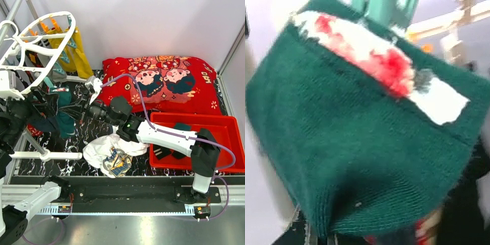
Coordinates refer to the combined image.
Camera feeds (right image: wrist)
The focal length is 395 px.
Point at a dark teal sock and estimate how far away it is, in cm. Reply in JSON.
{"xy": [364, 143], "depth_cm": 9.9}
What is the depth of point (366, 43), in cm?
10.4
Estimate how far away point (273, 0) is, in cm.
45.1
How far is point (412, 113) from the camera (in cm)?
10.0
